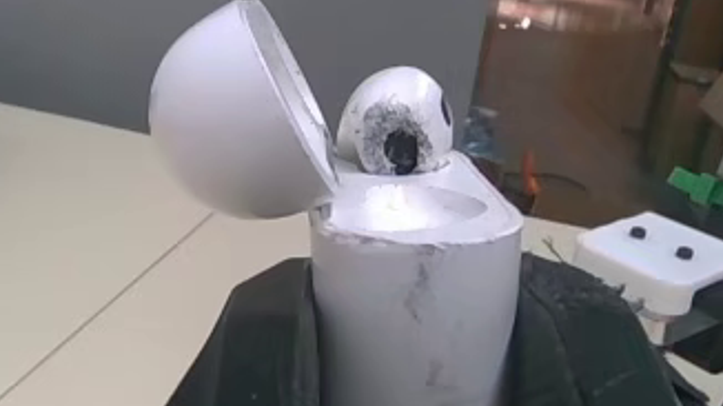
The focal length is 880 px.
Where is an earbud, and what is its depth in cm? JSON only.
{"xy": [393, 132], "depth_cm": 8.7}
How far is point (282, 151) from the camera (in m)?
0.08
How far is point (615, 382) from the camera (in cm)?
7.0
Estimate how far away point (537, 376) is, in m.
0.08
